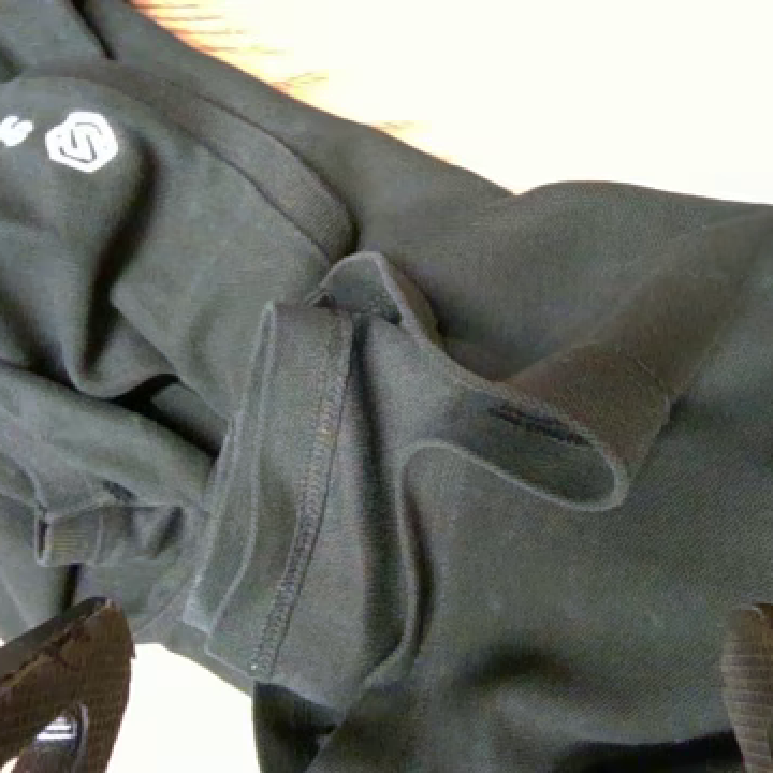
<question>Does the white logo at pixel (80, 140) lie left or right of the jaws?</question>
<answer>Left</answer>
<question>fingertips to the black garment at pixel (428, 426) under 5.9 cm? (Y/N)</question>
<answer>N</answer>
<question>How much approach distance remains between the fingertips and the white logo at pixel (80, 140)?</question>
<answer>13.5 cm</answer>
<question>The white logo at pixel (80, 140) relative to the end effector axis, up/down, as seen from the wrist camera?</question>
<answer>Up by 5.2 cm</answer>
